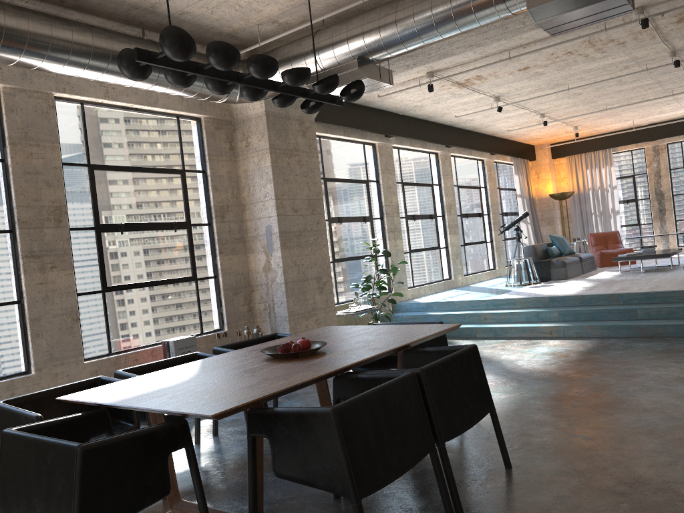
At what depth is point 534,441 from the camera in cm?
390

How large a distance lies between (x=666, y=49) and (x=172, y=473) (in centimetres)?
824

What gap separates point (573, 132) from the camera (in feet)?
46.9

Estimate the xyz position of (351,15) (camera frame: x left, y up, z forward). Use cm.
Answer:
(-10, 248, 608)

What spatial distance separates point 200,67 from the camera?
343 centimetres

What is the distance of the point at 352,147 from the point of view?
9.46m

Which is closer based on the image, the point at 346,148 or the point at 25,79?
the point at 25,79

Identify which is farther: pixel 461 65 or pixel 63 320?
pixel 461 65

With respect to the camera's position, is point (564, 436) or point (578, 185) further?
point (578, 185)

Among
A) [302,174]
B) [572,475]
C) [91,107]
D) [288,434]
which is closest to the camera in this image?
[288,434]

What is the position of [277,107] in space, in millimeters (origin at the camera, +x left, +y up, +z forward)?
(775, 1788, 7125)

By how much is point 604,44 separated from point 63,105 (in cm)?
644

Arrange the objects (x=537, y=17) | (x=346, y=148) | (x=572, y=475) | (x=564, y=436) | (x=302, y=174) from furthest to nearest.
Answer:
(x=346, y=148) > (x=302, y=174) > (x=537, y=17) > (x=564, y=436) > (x=572, y=475)

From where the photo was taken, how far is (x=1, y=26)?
4495 mm

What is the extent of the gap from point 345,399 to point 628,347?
4539 mm

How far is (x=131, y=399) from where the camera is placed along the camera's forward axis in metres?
2.98

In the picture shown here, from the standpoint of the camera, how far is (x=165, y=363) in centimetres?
439

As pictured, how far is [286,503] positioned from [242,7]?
443cm

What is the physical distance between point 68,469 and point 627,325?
6493 millimetres

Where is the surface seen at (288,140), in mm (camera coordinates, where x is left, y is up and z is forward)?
(659, 1421, 7263)

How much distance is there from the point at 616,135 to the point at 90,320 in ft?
44.0

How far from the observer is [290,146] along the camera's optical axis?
23.9ft

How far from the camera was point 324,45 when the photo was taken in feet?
18.9
